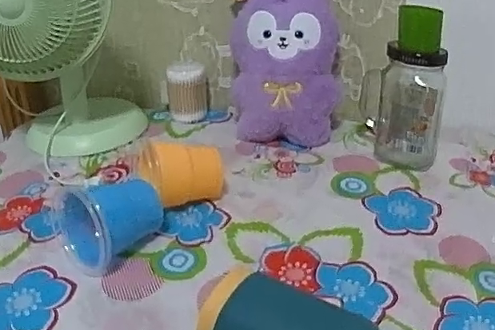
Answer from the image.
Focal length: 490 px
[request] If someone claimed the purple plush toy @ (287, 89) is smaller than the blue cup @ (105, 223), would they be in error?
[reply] yes
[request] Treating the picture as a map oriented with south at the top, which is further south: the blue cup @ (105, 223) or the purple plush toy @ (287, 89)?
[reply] the purple plush toy
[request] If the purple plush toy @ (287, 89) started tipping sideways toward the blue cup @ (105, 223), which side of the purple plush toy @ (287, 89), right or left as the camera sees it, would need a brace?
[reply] left
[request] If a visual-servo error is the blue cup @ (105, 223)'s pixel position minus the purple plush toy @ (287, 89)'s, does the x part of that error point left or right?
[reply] left
